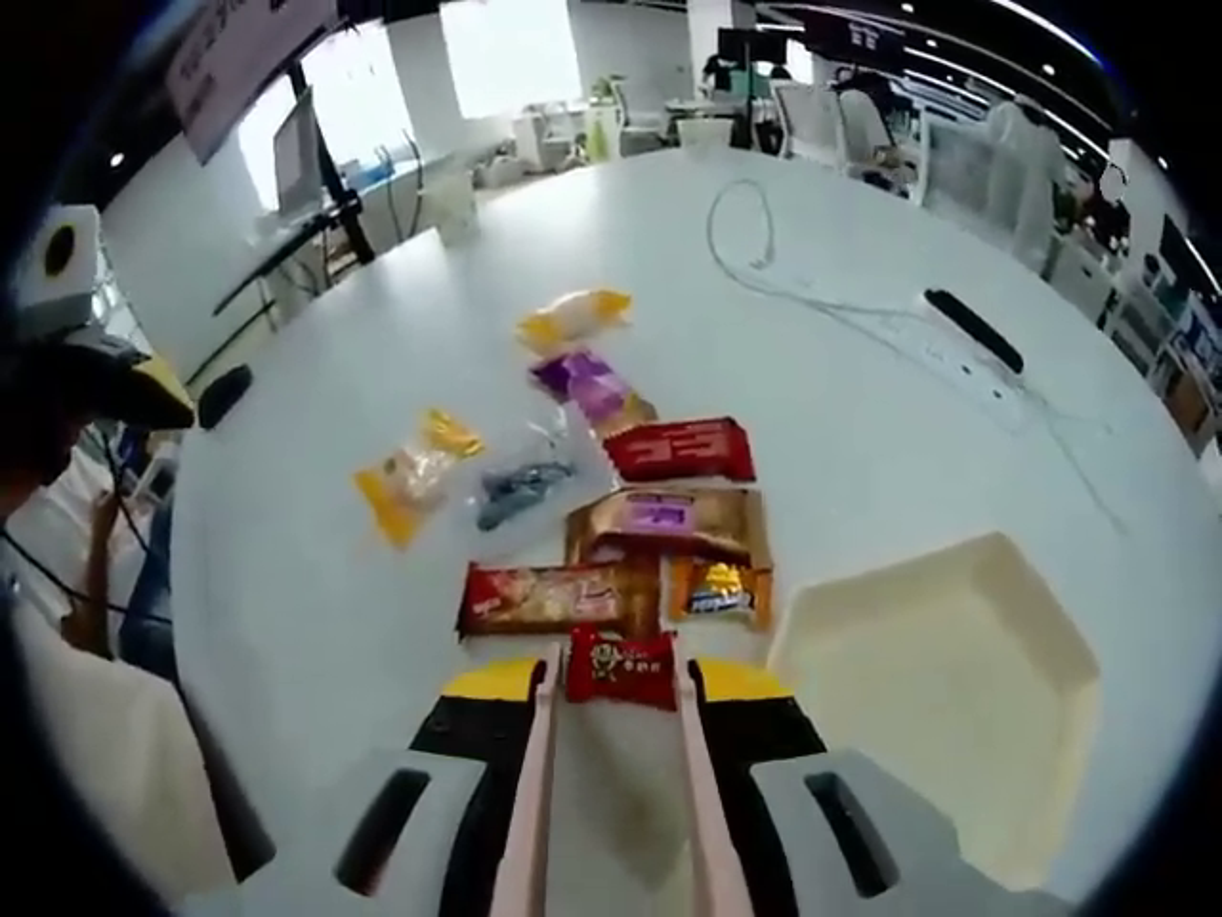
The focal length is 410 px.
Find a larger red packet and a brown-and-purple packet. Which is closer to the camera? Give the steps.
Larger red packet: pixel (680, 449), depth ≈ 18.7 cm
Brown-and-purple packet: pixel (667, 522), depth ≈ 16.0 cm
Compare the depths: 16.0 < 18.7
Closer: brown-and-purple packet
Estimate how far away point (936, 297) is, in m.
0.261
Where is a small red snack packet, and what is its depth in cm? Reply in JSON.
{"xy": [621, 669], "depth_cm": 13.4}
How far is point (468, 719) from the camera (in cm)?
6.8
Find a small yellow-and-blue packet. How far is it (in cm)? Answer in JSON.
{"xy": [718, 589], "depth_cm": 15.1}
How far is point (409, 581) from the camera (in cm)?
17.4
